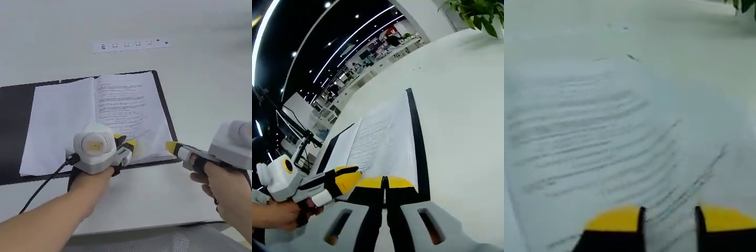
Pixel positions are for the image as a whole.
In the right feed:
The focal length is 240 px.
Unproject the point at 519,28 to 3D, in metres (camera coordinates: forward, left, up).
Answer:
(0.444, 0.243, 0.196)

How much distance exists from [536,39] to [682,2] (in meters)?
0.766

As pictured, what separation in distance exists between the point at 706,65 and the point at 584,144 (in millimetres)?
254

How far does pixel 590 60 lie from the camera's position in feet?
1.050

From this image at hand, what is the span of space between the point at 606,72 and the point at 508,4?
0.650 meters

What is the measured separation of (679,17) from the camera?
64.9 cm

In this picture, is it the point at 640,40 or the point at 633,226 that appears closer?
the point at 633,226

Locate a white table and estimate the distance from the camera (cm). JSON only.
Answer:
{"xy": [680, 33], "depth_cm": 49.8}

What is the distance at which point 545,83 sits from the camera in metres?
0.252

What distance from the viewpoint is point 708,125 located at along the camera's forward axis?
217 millimetres

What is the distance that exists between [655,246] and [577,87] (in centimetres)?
18.3

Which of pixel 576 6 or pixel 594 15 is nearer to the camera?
pixel 594 15

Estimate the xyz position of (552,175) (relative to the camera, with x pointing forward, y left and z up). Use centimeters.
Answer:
(15.8, 5.4, -3.5)

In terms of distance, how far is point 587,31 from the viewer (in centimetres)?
44.6

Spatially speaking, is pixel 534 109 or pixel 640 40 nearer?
pixel 534 109

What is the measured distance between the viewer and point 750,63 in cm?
39.5

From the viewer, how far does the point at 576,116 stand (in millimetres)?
214

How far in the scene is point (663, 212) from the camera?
141 mm
